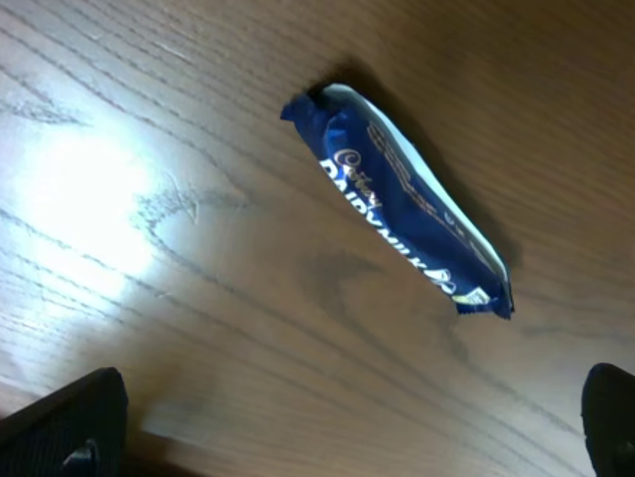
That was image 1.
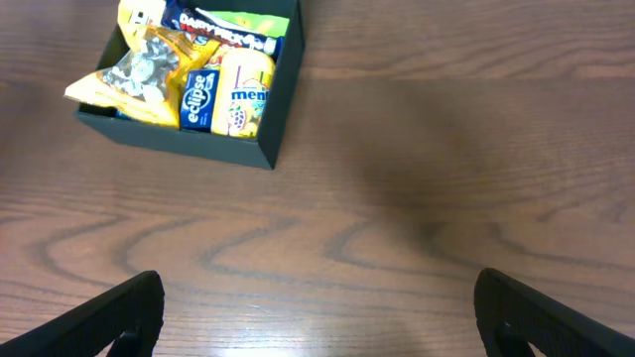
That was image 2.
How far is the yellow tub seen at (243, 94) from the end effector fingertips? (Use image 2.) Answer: 10.8 in from the fingertips.
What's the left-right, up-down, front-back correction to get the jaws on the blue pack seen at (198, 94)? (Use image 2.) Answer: Approximately 5.0 in to the left, 0.3 in up and 10.9 in forward.
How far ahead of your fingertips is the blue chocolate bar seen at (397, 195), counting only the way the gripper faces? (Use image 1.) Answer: Roughly 5.2 in ahead of the tips.
